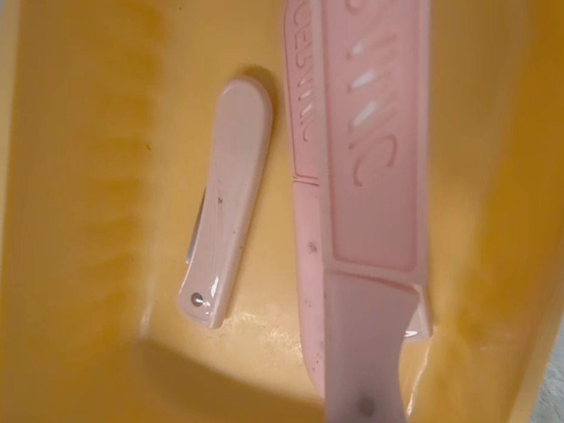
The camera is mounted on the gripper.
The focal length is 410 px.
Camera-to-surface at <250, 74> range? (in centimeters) 18.1 cm.
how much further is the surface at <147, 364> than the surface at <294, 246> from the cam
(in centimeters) 2.9 cm.
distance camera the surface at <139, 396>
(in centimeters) 21.9 cm.
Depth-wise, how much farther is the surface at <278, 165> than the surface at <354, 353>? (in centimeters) 10.0 cm.
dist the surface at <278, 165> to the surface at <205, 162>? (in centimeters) 3.3 cm.
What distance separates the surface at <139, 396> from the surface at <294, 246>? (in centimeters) 10.5 cm.
